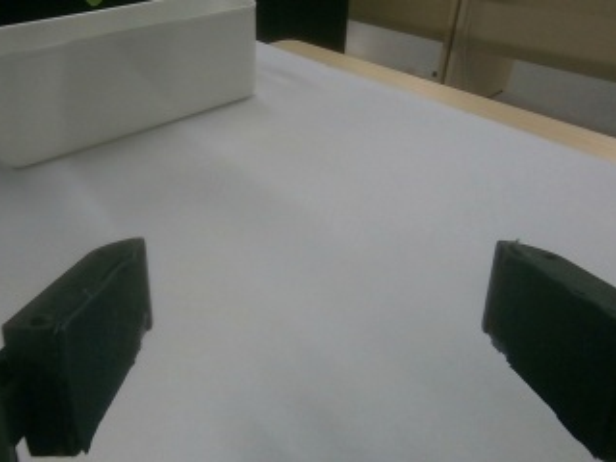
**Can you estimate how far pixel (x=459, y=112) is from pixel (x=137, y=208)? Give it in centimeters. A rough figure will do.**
around 33 cm

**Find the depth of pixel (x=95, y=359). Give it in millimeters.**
around 68 mm

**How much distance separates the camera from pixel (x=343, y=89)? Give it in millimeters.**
around 486 mm

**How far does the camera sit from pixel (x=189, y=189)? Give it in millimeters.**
around 329 mm

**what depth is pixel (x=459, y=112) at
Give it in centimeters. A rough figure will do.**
around 44 cm

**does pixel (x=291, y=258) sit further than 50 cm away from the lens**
no

